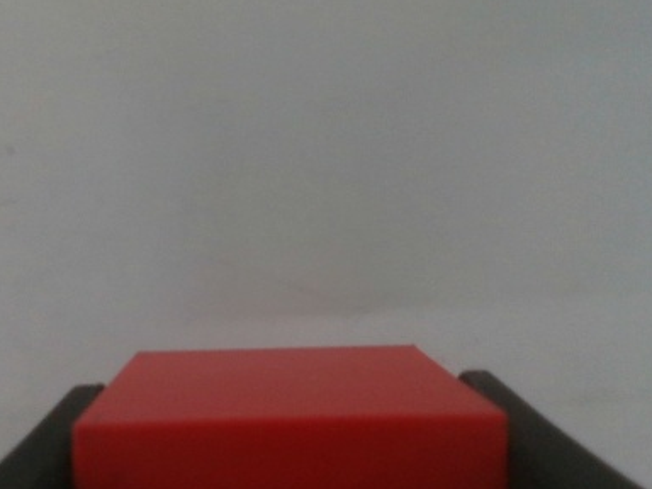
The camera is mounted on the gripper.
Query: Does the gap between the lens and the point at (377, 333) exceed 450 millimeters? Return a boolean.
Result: false
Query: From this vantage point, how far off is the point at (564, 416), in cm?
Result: About 20.5 centimeters.
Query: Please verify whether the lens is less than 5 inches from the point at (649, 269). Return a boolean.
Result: false
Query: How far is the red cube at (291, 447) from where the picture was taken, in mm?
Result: The camera is 103 millimeters from the red cube at (291, 447).
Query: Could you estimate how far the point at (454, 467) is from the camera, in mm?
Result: The point at (454, 467) sits about 104 millimeters away.
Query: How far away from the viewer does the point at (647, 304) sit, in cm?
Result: About 21.2 centimeters.
